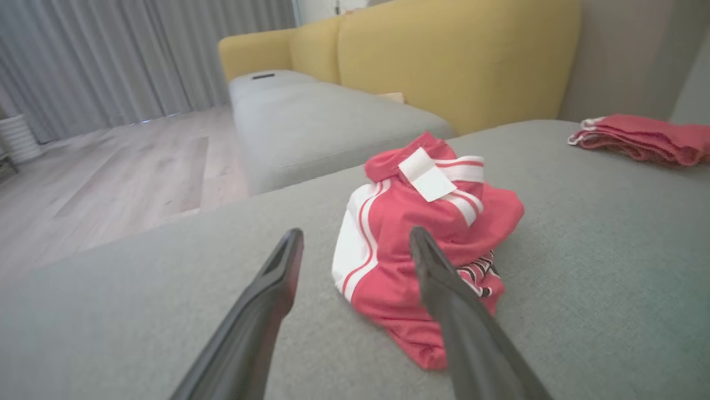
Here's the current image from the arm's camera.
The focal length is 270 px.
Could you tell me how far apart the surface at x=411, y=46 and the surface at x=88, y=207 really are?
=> about 1698 millimeters
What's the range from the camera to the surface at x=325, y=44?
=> about 1629 millimeters
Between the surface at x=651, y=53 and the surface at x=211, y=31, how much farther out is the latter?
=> about 2399 millimeters
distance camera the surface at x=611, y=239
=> about 259 millimeters
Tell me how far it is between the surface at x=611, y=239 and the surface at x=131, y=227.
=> about 1471 millimeters
